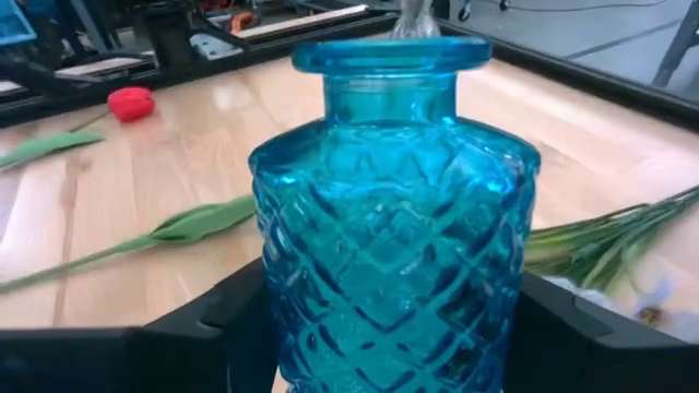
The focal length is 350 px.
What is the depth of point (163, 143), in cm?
35.3
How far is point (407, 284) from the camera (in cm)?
6.2
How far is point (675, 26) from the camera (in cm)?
279.2
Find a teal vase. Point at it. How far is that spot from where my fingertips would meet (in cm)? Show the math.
Where the fingertips would meet: pixel (385, 258), depth ≈ 10.9 cm
Teal vase: pixel (394, 183), depth ≈ 5.9 cm
Ahead = object depth - fingertip depth = 5.9 - 10.9 = -5.0 cm
Right of the fingertips ≈ -0.3 cm
Down from the fingertips ≈ -2.1 cm
Distance = sqrt(ahead^2 + right^2 + down^2) = sqrt((-5.0)^2 + (-0.3)^2 + (-2.1)^2) = 5.4 cm
